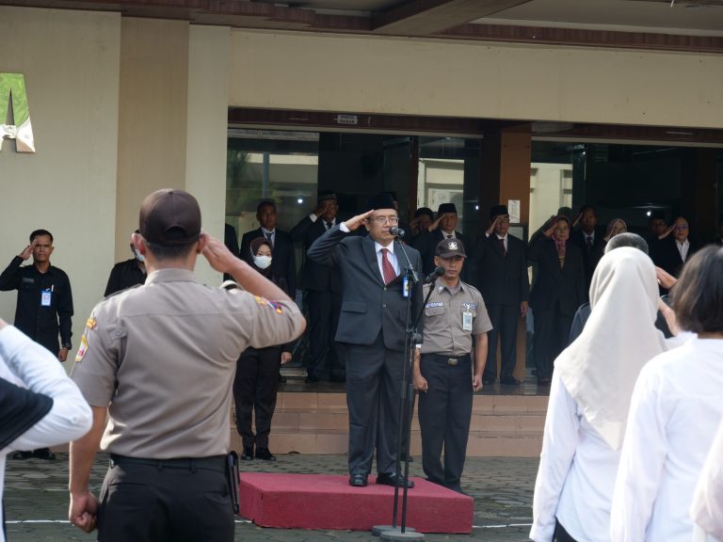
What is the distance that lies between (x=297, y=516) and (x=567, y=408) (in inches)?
261

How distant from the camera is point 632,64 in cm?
2214

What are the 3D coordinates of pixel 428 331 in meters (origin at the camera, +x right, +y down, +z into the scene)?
(0.48, 0.43, 15.66)

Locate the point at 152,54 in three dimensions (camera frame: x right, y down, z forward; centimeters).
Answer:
(-187, -194, 1958)

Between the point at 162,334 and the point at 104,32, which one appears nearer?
the point at 162,334

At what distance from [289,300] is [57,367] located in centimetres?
157

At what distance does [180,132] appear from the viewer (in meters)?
19.7

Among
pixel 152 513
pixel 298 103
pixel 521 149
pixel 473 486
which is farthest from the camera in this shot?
pixel 521 149

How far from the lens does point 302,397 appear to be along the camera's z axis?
20.7 meters

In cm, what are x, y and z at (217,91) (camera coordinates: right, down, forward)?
(-132, -165, 2011)

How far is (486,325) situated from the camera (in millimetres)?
16085

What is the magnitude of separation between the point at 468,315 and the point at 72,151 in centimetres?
478

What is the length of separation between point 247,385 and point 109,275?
1692 mm

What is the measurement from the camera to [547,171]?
89.8 feet

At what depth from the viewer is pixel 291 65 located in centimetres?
2069

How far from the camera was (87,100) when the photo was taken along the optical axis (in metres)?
19.0

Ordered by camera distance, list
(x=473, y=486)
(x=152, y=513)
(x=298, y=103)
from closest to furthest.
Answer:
(x=152, y=513), (x=473, y=486), (x=298, y=103)

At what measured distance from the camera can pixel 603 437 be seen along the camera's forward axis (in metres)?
6.96

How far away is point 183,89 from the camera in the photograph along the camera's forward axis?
64.8 ft

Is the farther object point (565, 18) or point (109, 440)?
point (565, 18)

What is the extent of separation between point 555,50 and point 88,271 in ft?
18.3

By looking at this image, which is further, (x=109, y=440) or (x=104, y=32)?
(x=104, y=32)

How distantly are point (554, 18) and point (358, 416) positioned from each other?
7.76m
